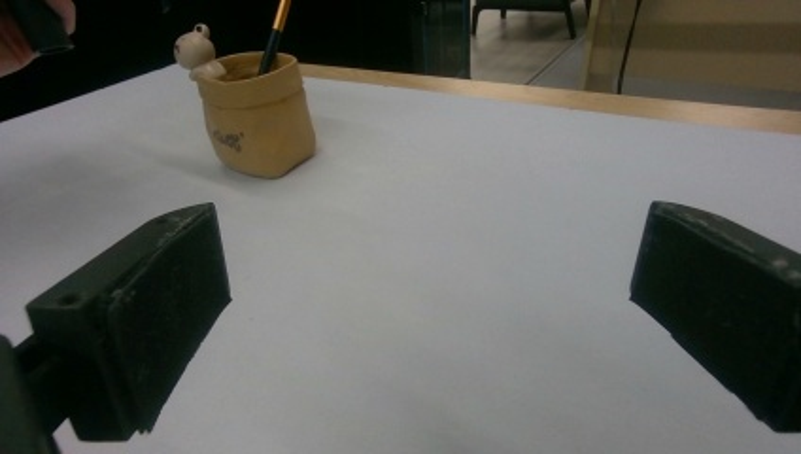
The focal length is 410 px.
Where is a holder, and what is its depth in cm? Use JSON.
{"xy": [257, 116], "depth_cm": 28.9}
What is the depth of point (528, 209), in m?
0.255
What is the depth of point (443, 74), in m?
2.041
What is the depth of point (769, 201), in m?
0.233
